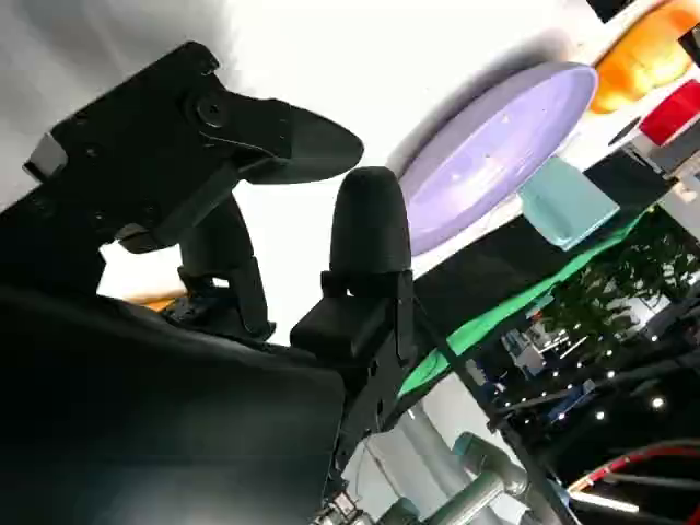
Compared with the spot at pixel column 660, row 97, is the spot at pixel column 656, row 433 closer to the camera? No
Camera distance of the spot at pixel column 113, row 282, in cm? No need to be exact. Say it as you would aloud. Twenty-one centimetres
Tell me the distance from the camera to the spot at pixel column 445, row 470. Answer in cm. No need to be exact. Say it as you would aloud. One hundred seventy centimetres
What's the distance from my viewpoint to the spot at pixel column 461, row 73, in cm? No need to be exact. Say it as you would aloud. Twenty-three centimetres
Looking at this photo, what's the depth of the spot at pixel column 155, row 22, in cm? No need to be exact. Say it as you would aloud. Twelve centimetres
